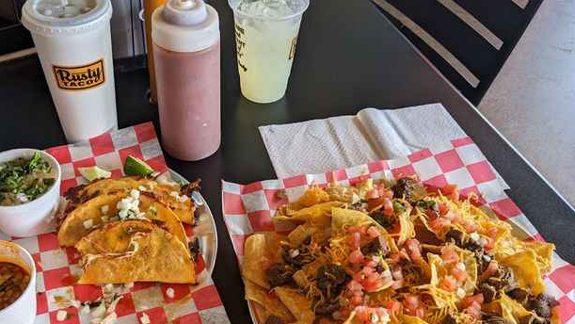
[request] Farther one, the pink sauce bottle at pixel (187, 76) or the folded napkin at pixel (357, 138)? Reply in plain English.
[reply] Of the pair the pink sauce bottle at pixel (187, 76) and the folded napkin at pixel (357, 138), the one farther out is the folded napkin.
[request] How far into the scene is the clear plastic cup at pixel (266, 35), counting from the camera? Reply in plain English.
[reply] The scene depth at the clear plastic cup at pixel (266, 35) is 82.7 centimeters.
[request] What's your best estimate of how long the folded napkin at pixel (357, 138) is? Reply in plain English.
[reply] Along its longest axis, the folded napkin at pixel (357, 138) measures 21.5 centimeters.
